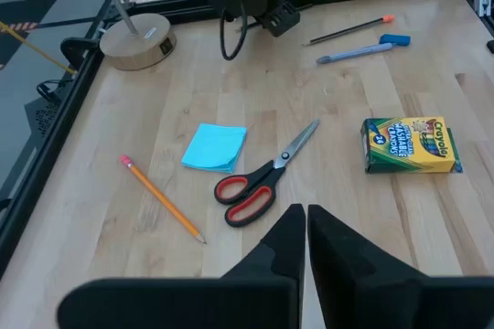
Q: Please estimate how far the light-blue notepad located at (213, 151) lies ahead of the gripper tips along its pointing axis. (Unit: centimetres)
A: About 30.7 cm
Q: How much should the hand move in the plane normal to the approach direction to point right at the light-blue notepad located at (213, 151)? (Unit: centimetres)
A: 10.5 cm left, then 6.7 cm down
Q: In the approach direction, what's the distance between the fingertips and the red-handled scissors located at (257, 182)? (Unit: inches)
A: About 10.2 in
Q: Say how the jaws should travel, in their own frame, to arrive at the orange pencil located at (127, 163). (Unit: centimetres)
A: 23.1 cm left, then 8.4 cm down, then 30.5 cm forward
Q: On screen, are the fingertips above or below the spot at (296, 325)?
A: Above
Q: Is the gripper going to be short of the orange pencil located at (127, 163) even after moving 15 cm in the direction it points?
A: Yes
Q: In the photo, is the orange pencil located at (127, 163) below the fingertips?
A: No
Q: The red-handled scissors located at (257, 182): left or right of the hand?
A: Left
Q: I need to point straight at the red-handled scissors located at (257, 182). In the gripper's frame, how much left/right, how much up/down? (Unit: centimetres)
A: 3.9 cm left, then 9.5 cm down
